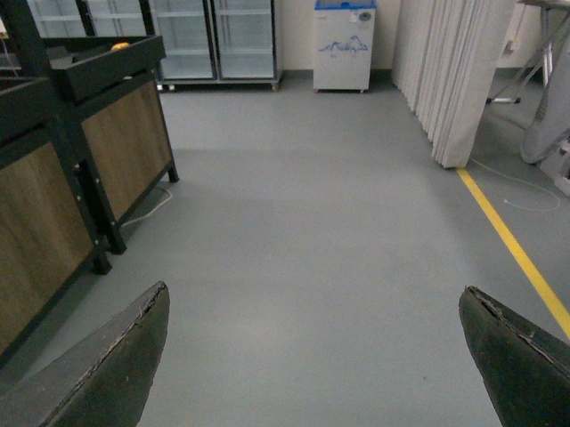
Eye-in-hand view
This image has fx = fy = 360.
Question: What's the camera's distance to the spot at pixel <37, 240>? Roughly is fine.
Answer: Around 40 inches.

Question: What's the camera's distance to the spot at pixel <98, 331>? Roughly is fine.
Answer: Around 3 inches.

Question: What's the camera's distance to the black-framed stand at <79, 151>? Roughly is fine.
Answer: Around 46 inches.

